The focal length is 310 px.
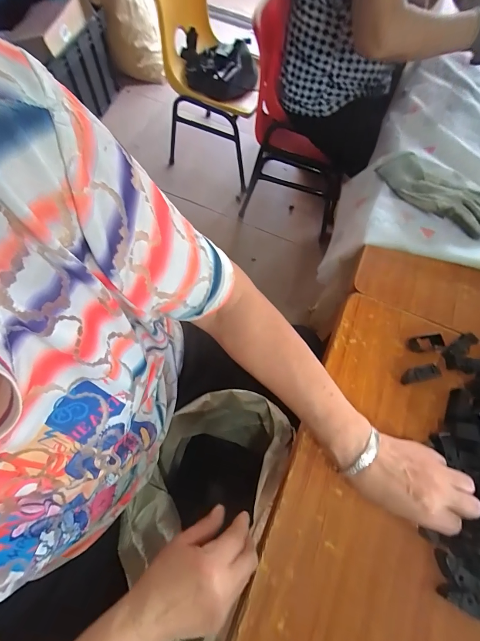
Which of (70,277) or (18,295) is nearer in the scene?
(18,295)

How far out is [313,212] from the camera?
49.74 inches

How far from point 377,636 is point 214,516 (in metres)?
0.203

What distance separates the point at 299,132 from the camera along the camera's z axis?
89.0 cm

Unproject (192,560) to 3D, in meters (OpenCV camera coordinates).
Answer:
(-0.046, 0.232, 0.304)

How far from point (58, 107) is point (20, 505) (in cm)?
26.4

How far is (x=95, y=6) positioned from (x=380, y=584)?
1.815m

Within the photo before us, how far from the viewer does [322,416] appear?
1.113 ft

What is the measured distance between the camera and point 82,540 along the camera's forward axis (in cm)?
42.6

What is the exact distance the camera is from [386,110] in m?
0.754

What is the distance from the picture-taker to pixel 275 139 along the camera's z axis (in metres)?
0.951

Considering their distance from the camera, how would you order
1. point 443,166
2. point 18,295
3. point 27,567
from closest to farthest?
point 18,295
point 27,567
point 443,166

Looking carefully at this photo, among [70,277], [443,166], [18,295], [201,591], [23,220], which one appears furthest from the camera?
[443,166]

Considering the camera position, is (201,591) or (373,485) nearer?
(201,591)

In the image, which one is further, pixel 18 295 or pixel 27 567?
pixel 27 567

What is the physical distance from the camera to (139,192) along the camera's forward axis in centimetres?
22.4

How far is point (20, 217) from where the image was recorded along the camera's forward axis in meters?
0.163

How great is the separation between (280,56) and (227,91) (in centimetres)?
26.2

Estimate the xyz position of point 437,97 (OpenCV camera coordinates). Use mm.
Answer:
(447, -504, 711)

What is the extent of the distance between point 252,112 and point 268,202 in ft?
1.234

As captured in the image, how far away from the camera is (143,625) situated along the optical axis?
0.929 feet

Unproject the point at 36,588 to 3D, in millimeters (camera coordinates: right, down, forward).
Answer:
(-284, 374, 439)

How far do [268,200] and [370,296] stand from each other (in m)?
0.965
